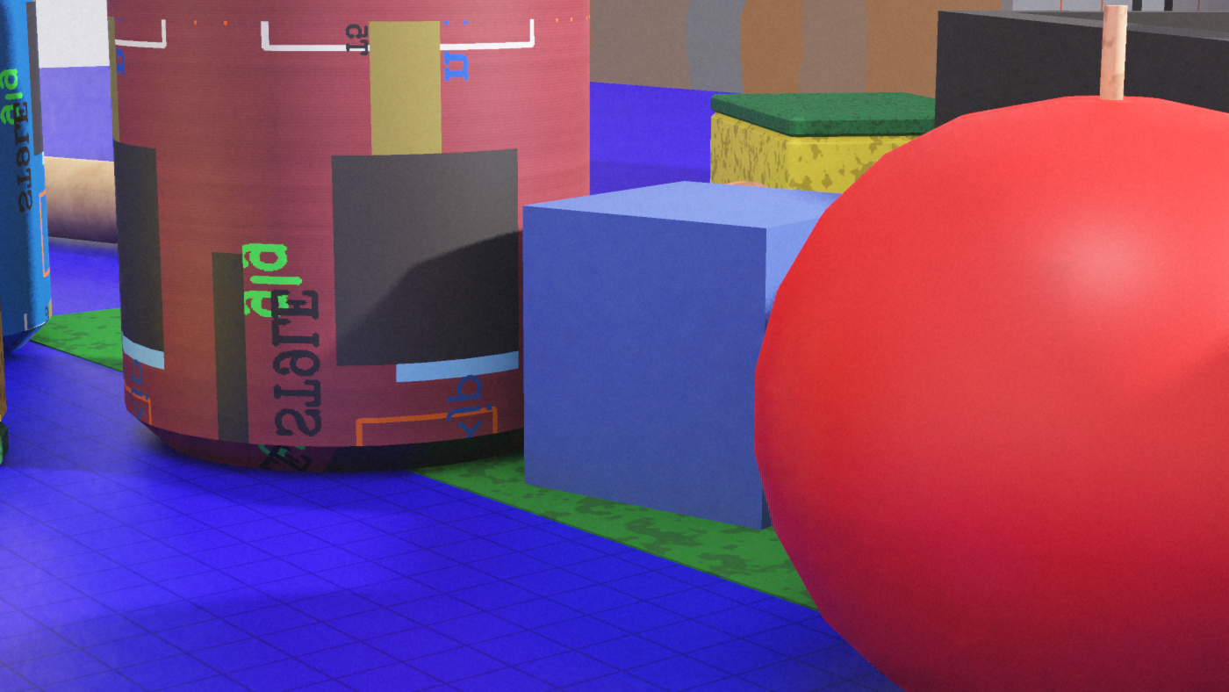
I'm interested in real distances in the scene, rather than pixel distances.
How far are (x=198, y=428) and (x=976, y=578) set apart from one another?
0.592 ft

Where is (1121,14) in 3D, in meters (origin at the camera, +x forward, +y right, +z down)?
(0.217, 0.055, -0.036)

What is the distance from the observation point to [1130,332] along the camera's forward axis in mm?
190

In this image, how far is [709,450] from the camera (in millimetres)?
312

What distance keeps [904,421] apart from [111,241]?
0.453 metres

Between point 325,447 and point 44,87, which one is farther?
point 44,87

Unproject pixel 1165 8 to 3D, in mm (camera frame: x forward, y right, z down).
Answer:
(545, 150, -92)

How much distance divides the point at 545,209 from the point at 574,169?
0.034m

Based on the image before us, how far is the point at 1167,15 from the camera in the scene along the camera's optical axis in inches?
18.12

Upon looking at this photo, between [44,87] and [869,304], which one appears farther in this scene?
[44,87]

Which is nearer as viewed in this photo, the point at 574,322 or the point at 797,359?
the point at 797,359

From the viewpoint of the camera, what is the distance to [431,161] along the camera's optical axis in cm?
33.1

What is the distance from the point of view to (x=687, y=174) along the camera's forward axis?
0.830 metres

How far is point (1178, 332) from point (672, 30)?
3799 millimetres

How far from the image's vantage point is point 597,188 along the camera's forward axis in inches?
30.62

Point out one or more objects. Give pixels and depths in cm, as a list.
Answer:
- block (655, 341): 31.5 cm

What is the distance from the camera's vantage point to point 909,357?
19.9cm

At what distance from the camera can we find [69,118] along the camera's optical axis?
3.673 ft
